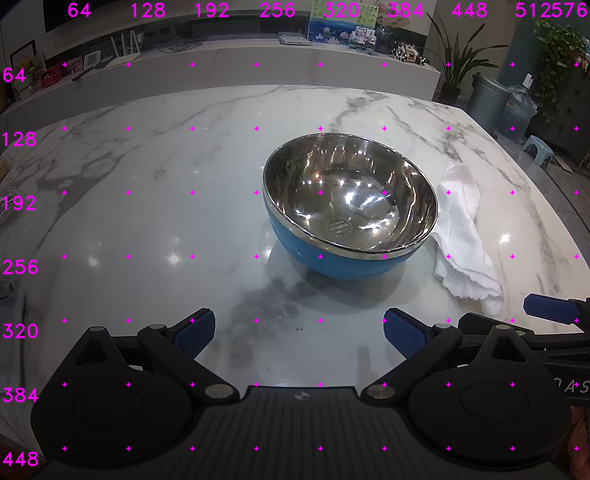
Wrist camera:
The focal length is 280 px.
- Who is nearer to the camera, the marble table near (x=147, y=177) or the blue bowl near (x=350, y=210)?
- The blue bowl is closer.
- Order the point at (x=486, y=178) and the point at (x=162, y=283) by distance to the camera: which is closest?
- The point at (x=162, y=283), by the look of it.
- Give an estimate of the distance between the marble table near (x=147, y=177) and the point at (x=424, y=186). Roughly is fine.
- Roughly 28cm.
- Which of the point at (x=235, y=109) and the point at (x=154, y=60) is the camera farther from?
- The point at (x=154, y=60) lies farther out.
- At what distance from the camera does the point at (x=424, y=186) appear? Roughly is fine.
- The point at (x=424, y=186) sits about 19cm away.
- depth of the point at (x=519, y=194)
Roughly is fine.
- Around 34cm.
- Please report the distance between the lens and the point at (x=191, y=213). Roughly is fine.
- I'd say 24cm.
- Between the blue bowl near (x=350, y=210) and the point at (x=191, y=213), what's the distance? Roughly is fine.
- Looks like 15cm.
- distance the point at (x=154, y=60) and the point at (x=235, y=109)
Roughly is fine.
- My estimate is 111cm.
